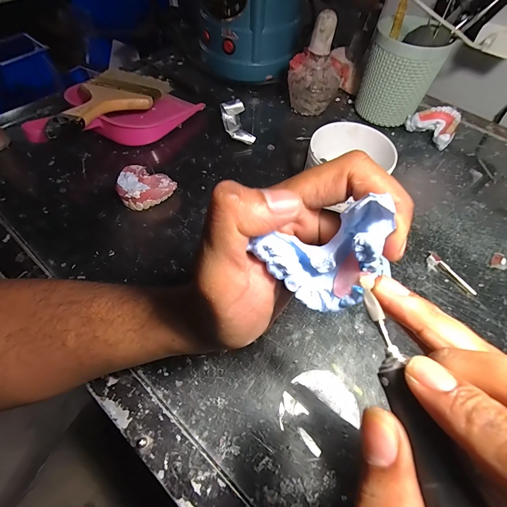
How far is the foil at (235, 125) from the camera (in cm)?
40.3
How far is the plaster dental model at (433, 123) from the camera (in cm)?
41.8
